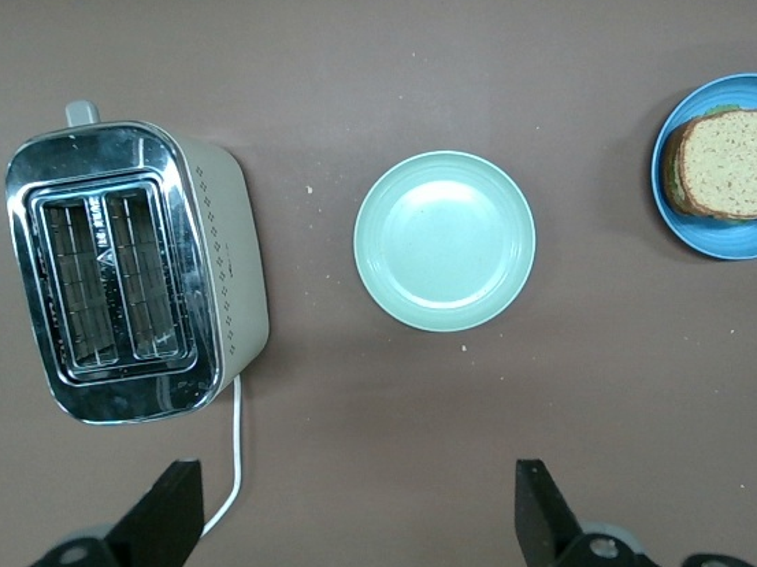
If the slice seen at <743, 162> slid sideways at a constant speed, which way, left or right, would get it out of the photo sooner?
right

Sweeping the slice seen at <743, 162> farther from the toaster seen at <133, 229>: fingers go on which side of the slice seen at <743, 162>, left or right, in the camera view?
left

